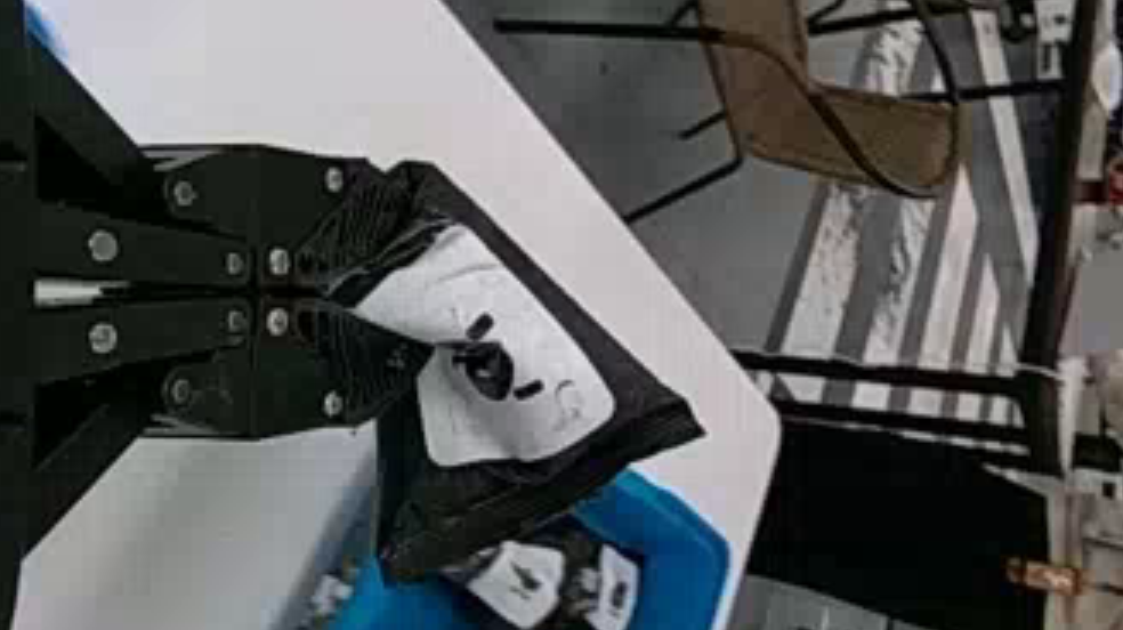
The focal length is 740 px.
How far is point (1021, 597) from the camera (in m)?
1.512
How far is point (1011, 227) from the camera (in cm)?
592.2
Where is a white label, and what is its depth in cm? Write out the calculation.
Position in the image: (518, 583)
Edges: (500, 611), (552, 548)
Size in pixels = sqrt((552 - 500)^2 + (611 - 548)^2) = 82 px
Actual size: about 4.9 cm
Depth = focal length * actual size / size in pixels = 740 * 4.9 / 82 = 44.2 cm
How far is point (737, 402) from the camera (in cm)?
75.8
